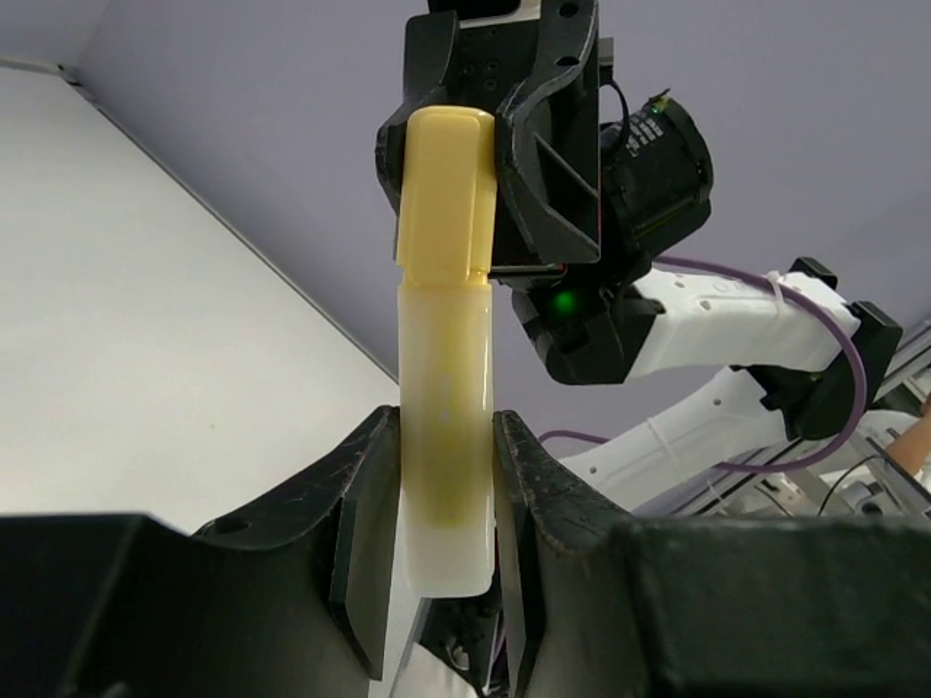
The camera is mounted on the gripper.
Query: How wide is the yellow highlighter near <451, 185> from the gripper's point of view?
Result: around 2.3 cm
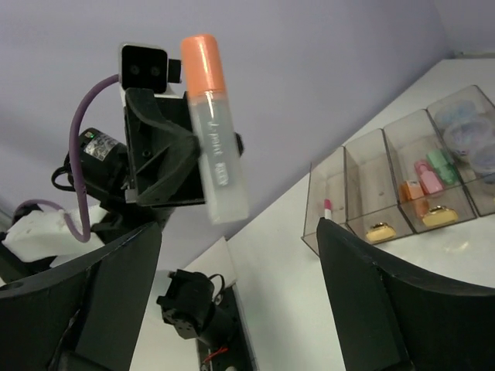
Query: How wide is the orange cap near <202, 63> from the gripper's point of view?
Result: around 2.3 cm
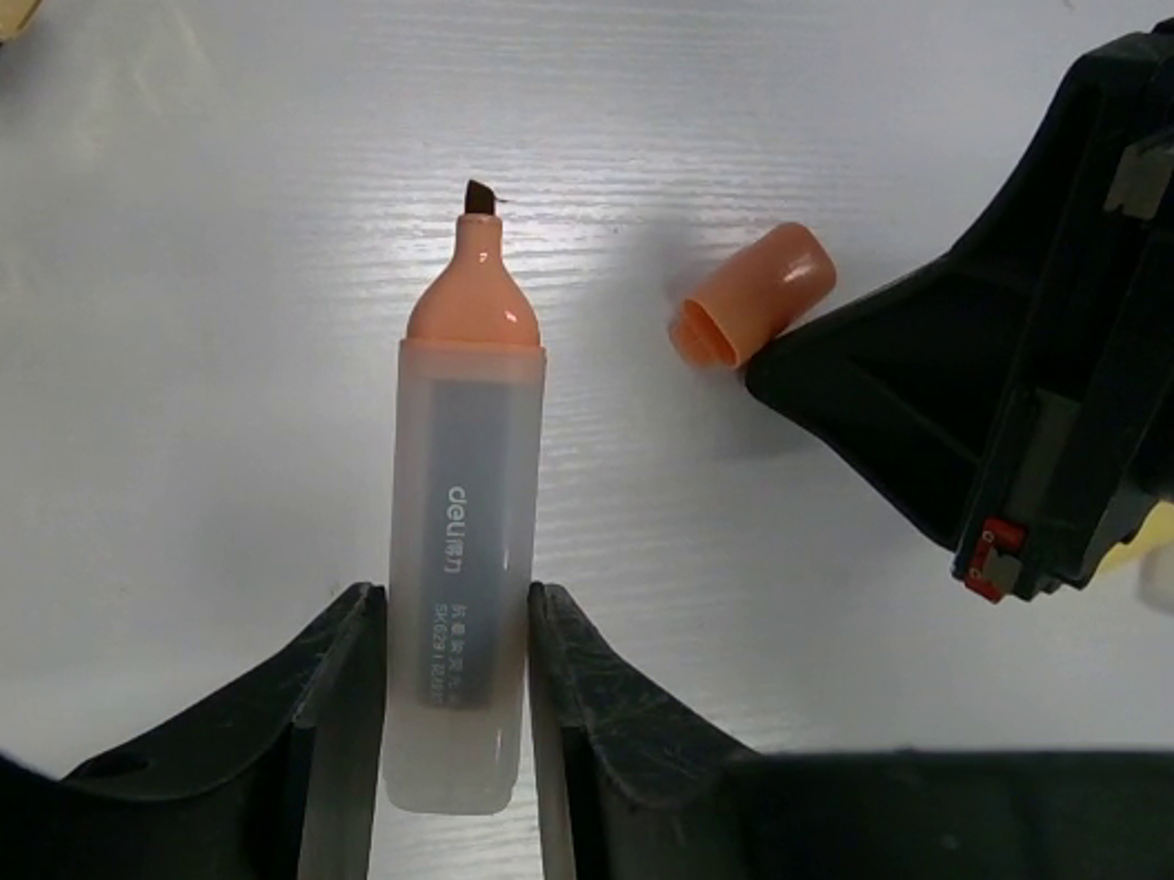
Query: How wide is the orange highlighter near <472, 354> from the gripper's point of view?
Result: around 2.2 cm
